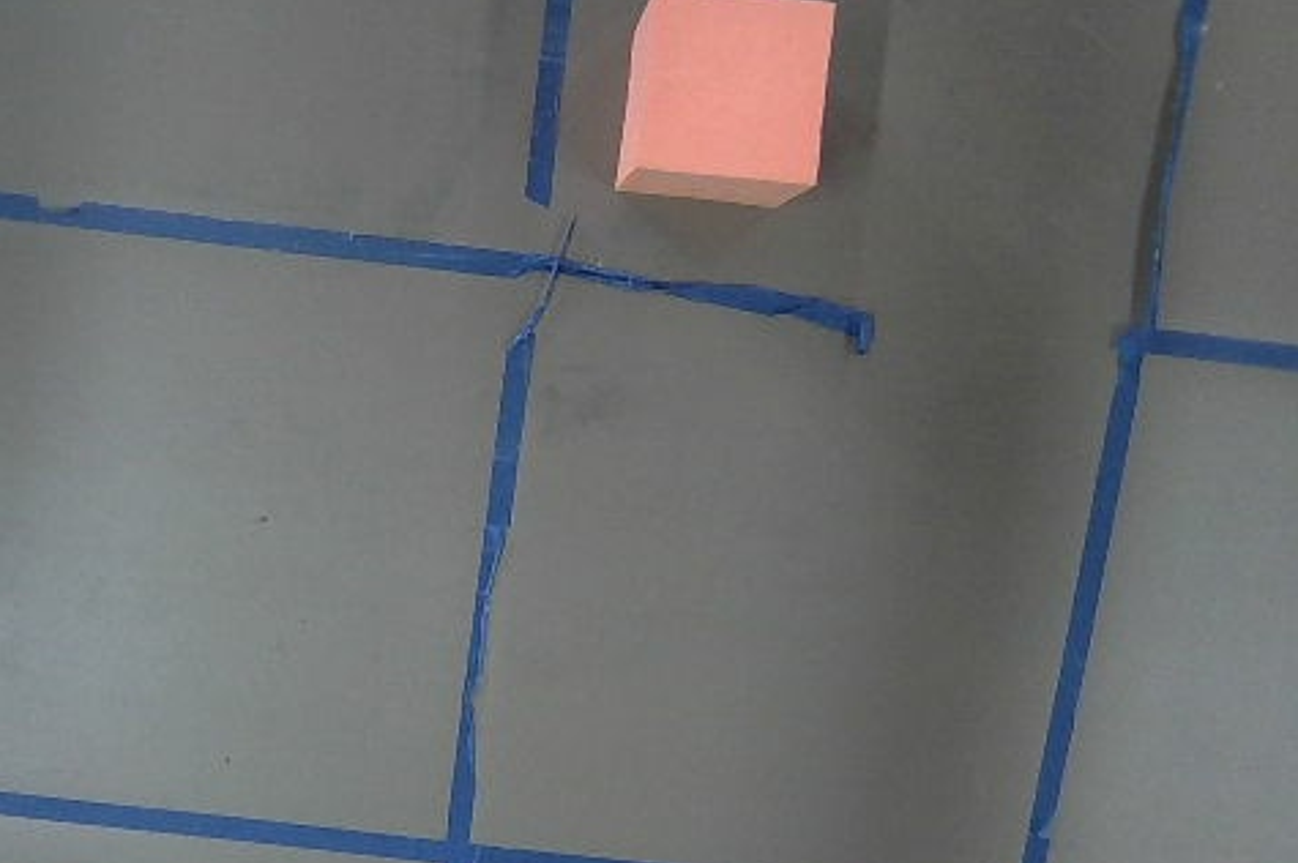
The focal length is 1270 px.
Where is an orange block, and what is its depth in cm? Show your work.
Position in the image: (725, 110)
Edges: (630, 85), (823, 106)
Size in the image = √((823 − 630)² + (106 − 85)²) = 194 px
Real size ≈ 6.5 cm
Distance = focal length × real size / size in the image = 1270 × 6.5 / 194 = 42.6 cm
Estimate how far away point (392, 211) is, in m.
0.49
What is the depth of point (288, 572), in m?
0.51
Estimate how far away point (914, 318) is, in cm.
49.2
